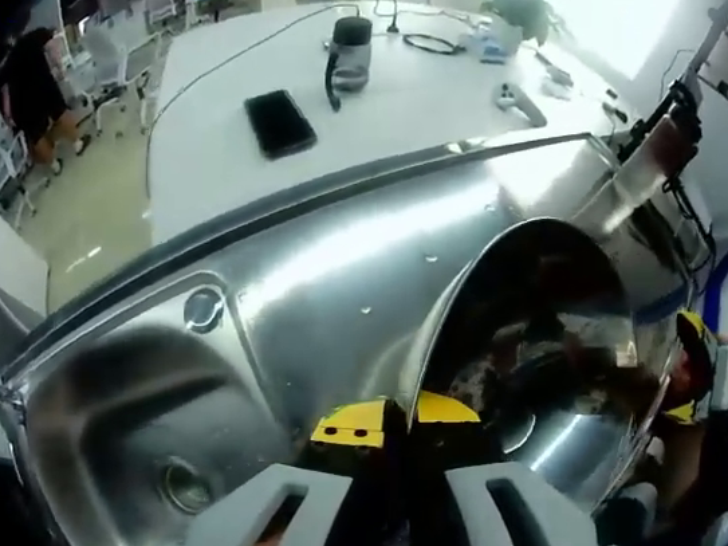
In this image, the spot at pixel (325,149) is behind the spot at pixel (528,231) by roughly 21.9 cm.
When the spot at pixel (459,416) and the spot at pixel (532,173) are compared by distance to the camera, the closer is the spot at pixel (459,416).
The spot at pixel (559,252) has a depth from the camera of 14.4 cm.
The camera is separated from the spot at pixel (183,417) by 25.5 cm.
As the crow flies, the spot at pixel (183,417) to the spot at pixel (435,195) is 38.4 cm.
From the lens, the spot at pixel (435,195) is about 27.5 cm away.
